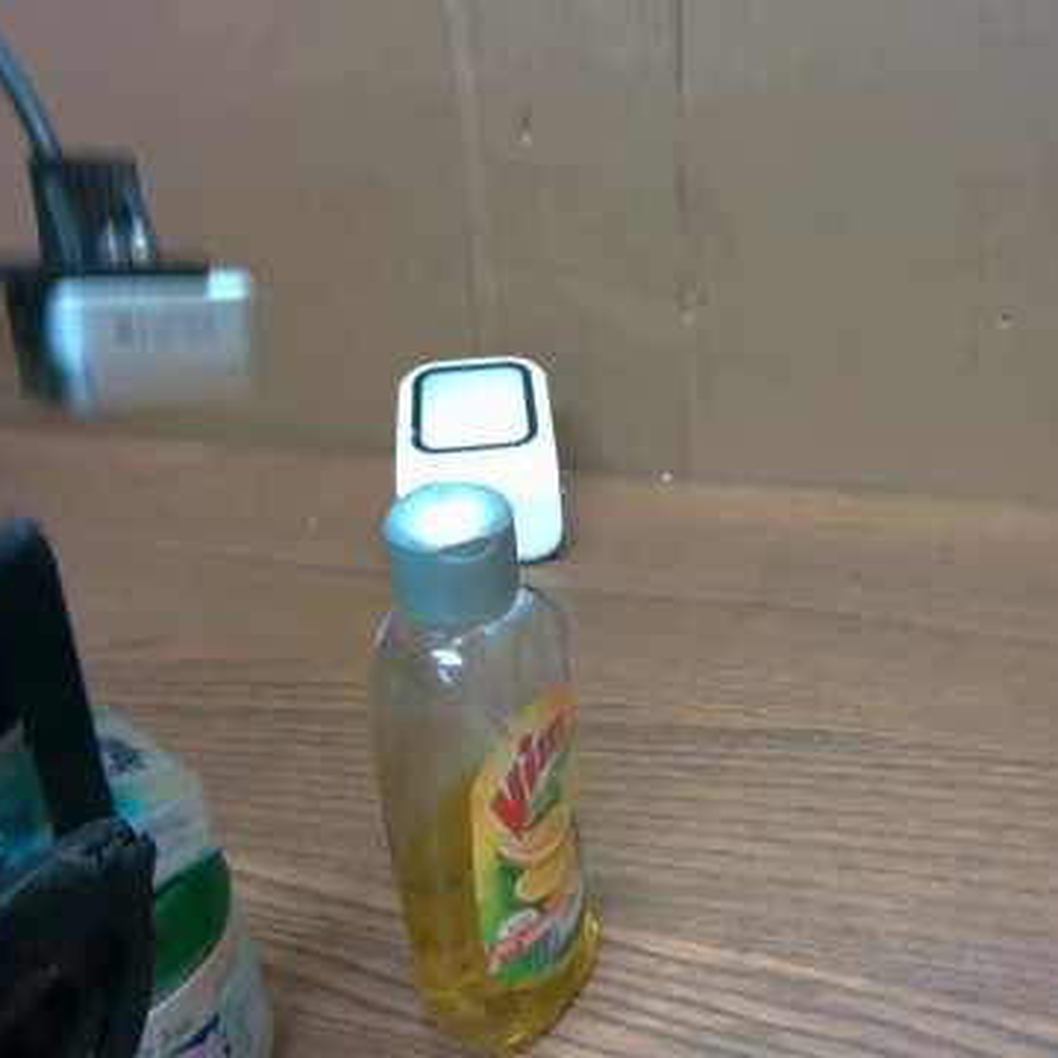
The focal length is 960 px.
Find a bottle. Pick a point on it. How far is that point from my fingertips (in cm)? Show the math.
Where the fingertips would meet: at (662, 875), depth ≈ 9.5 cm
Bottle: at (474, 715), depth ≈ 23.4 cm
Ahead = object depth - fingertip depth = 23.4 - 9.5 = 13.9 cm
Right of the fingertips ≈ -4.6 cm
Down from the fingertips ≈ 1.2 cm
Total distance = √(ahead² + right² + down²) = √(13.9² + (-4.6)² + 1.2²) = 14.7 cm
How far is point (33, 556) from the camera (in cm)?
14.7
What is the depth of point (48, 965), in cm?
7.8
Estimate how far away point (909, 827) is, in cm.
35.3
